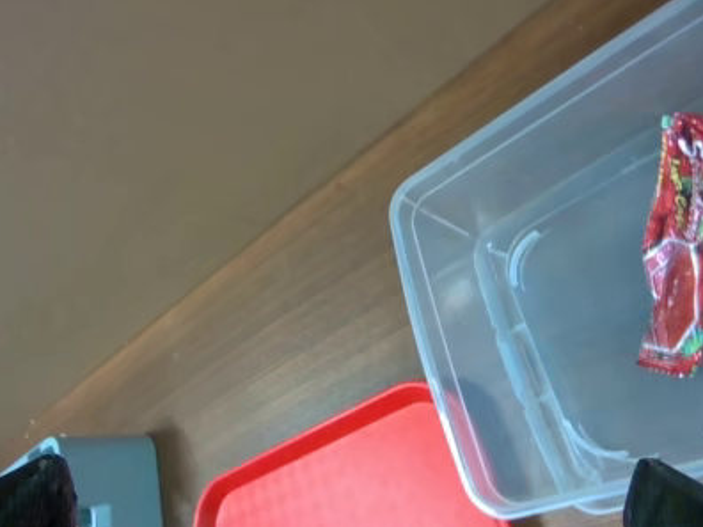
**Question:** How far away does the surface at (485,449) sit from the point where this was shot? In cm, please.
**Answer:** 27.6 cm

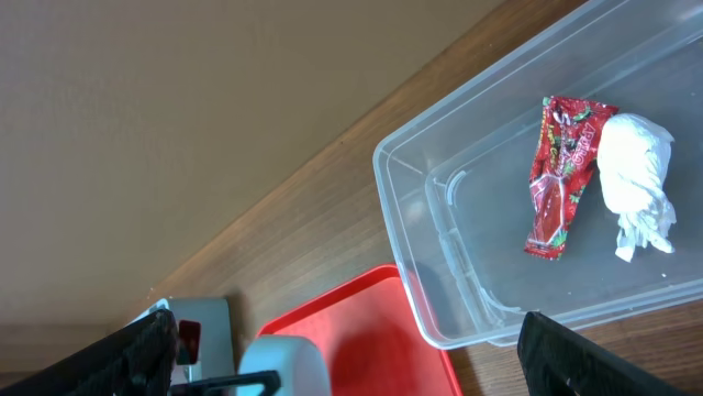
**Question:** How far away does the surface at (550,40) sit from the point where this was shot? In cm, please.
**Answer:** 25.7 cm

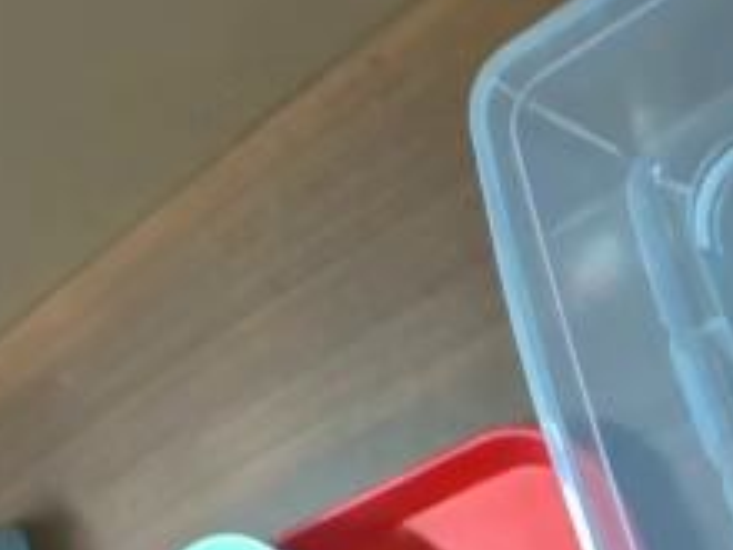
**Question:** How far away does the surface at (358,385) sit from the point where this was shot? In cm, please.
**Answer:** 47.8 cm

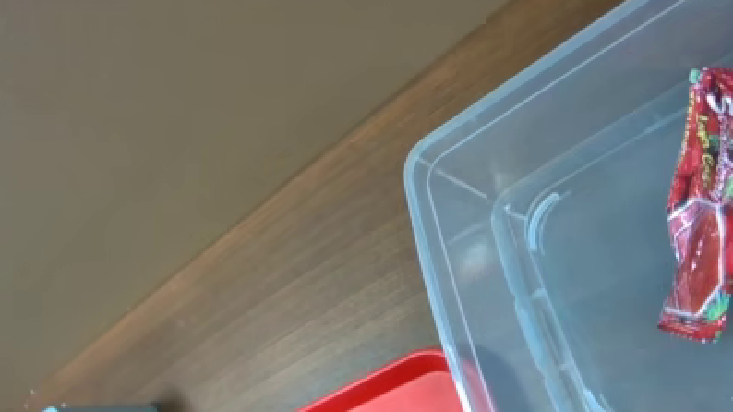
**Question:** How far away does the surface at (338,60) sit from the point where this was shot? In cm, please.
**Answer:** 45.4 cm

